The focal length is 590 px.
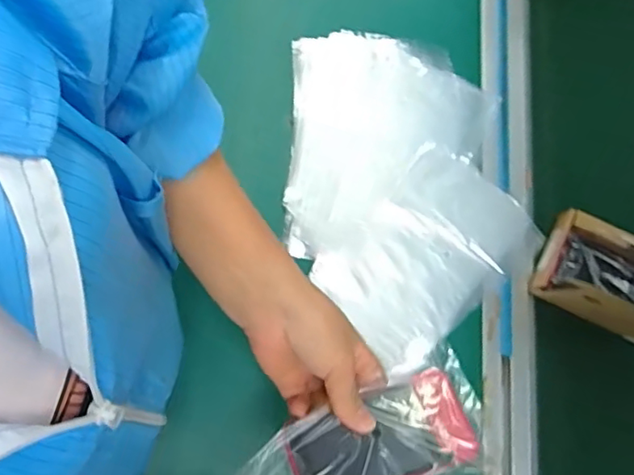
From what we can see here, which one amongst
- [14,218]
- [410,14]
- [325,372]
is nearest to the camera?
[14,218]

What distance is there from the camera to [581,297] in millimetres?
472

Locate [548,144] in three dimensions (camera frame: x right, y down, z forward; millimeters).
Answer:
(270, -108, 742)

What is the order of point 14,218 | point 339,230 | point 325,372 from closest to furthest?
point 14,218 < point 325,372 < point 339,230

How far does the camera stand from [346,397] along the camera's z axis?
15.35 inches

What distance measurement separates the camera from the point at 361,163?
21.90 inches

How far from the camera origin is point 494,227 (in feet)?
1.818

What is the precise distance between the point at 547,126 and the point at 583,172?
77 mm

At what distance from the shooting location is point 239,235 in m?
0.361

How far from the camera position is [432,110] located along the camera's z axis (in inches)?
22.76

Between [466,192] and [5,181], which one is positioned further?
[466,192]

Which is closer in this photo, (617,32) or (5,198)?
(5,198)

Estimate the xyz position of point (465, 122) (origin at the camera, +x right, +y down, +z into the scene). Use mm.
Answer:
(137, -107, 581)

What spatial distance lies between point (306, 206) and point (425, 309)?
5.55 inches

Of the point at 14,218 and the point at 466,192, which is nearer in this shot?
the point at 14,218

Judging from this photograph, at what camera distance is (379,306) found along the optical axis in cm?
54.3

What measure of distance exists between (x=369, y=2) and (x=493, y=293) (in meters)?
0.361

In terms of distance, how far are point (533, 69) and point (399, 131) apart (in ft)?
0.739

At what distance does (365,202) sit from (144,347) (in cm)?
29.5

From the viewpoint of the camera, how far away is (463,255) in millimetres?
547

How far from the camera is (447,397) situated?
398 mm

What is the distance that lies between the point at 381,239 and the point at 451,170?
0.092m

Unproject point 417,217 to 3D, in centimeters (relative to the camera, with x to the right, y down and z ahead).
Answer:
(8.9, -1.7, 55.3)
